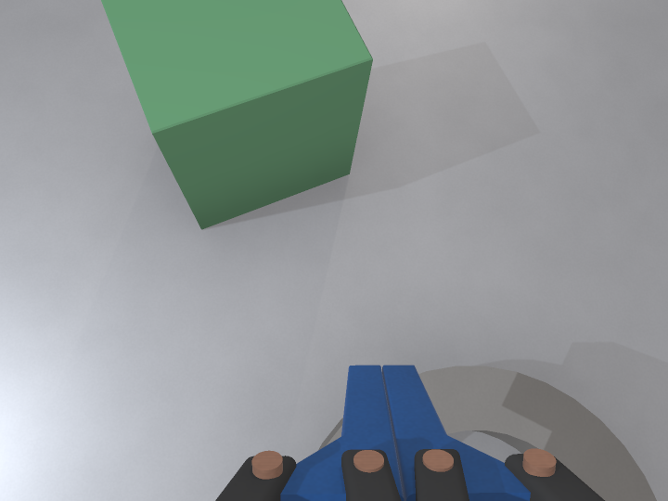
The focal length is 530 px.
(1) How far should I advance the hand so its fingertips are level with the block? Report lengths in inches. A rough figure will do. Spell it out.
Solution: two inches
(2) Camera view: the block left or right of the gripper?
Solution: left
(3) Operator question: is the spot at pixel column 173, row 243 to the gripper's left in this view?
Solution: yep
